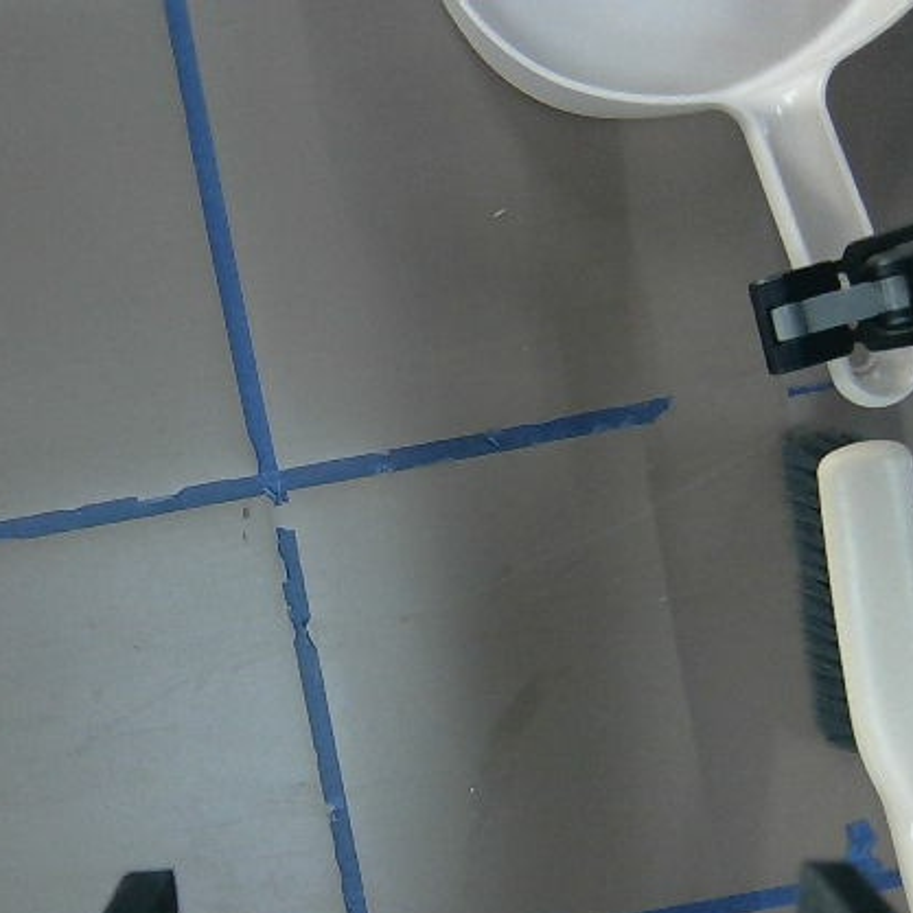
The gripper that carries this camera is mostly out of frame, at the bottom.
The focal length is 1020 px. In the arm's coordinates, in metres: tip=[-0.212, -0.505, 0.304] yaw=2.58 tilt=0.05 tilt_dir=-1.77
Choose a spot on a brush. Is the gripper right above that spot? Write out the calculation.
Brush: pixel (870, 633)
Going straight down, the gripper lands at: (446, 607)
Gap right in the picture ≈ 0.170 m
Gap up in the picture ≈ -0.005 m
Picture right, in the arm's axes = (cos(yaw), sin(yaw)) = (cos(2.58), sin(2.58)) = (-0.846, 0.533)
Picture up, in the arm's axes = (-sin(yaw), cos(yaw)) = (-0.533, -0.846)
Move = gap right × picture right + gap up × picture up = 0.170 × (-0.846, 0.533) + (-0.005) × (-0.533, -0.846) = (-0.141, 0.095) m
Target = tip + move = (-0.212, -0.505) + (-0.141, 0.095) = (-0.353, -0.410) m
Distance to move = √((-0.141)² + 0.095²) = 0.170 m
Lined up (within 0.02 m)? 0.170 ≥ 0.02, so no
